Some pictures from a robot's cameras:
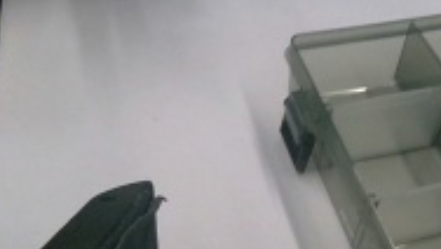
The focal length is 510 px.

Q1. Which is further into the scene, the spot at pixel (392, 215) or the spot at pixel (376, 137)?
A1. The spot at pixel (376, 137) is more distant.

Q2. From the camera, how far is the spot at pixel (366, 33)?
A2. I'd estimate 24.8 centimeters.

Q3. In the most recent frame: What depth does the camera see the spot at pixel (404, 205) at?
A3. Roughly 18.7 centimeters from the viewpoint.

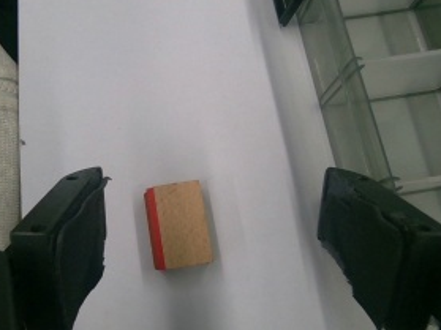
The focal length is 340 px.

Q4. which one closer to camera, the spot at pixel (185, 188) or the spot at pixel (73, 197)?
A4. Pretty sure it's the spot at pixel (73, 197).

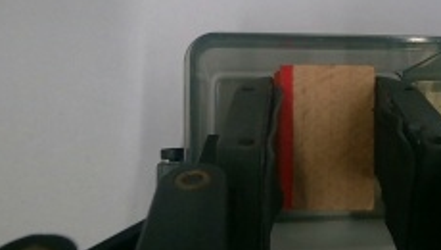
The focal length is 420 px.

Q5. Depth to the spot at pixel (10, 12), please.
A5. 14.2 centimeters, roughly.

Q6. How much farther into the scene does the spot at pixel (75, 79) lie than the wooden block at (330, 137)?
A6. 5.6 centimeters, approximately.

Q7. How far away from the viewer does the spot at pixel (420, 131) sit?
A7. Its depth is about 6.8 centimeters.

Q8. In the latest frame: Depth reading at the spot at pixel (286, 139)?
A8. Somewhere near 8.6 centimeters.

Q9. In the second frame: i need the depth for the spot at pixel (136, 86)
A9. It's roughly 17.2 centimeters from the lens.

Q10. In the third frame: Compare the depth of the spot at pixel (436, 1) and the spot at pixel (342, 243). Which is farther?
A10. That would be the spot at pixel (436, 1).

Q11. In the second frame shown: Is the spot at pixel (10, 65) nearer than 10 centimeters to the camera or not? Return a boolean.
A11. false

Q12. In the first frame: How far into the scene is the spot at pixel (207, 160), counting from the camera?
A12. Close to 24.7 centimeters.

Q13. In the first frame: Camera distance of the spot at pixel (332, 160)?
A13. Its depth is about 20.9 centimeters.

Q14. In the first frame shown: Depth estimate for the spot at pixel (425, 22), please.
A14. I'd say 25.1 centimeters.

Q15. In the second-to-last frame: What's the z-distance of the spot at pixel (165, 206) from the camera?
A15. I'd estimate 14.4 centimeters.

